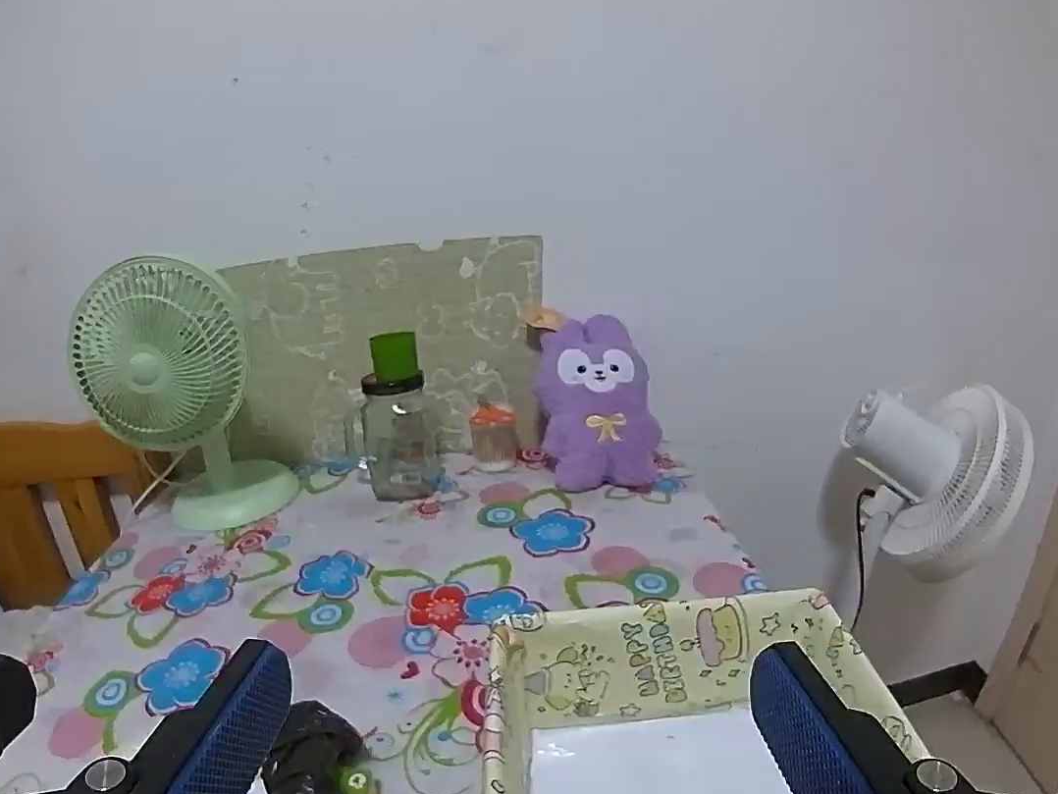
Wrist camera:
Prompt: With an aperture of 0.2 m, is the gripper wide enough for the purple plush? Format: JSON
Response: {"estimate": true}

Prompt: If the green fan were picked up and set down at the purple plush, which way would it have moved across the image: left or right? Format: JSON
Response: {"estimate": "right"}

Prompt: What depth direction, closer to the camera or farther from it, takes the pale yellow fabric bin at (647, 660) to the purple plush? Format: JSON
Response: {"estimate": "farther"}

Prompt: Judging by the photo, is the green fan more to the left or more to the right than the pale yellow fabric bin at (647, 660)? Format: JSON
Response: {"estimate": "left"}

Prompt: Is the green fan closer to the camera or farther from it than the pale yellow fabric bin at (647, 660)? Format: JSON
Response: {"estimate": "farther"}

